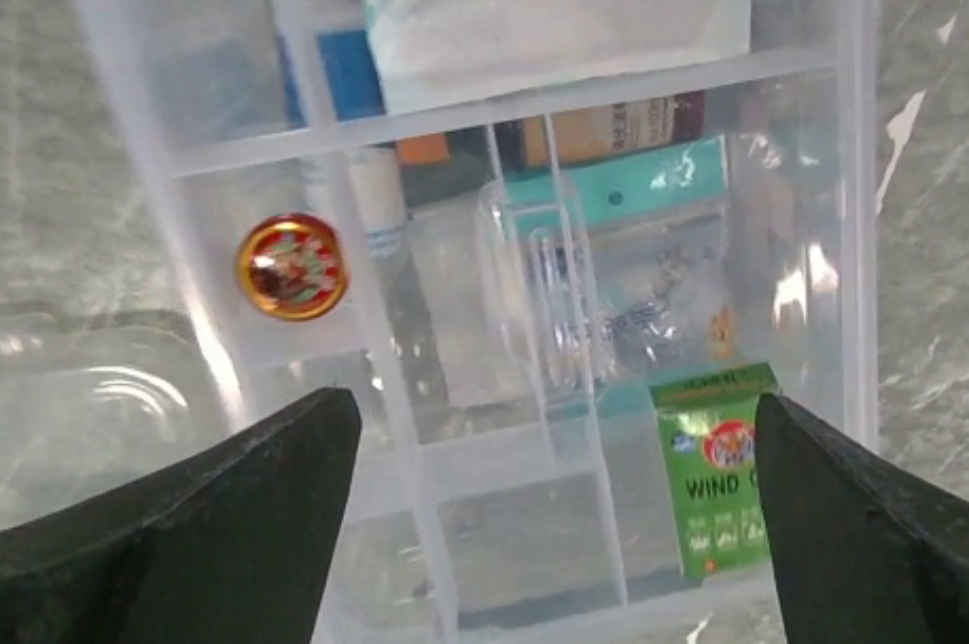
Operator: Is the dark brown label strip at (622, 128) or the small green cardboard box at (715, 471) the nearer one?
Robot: The small green cardboard box
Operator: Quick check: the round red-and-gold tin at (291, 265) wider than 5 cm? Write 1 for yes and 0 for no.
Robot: 0
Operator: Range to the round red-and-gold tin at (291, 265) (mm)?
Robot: 194 mm
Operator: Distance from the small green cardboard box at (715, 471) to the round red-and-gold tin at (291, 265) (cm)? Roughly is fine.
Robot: 12 cm
